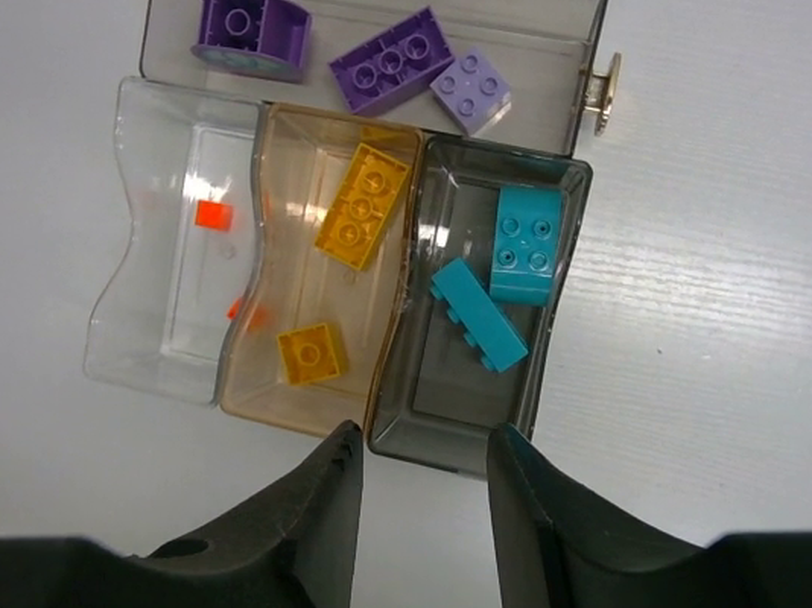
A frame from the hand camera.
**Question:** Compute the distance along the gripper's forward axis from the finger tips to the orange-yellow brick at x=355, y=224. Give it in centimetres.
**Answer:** Still 18.9 cm.

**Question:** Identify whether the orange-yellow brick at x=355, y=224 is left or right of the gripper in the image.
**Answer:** I'd say left.

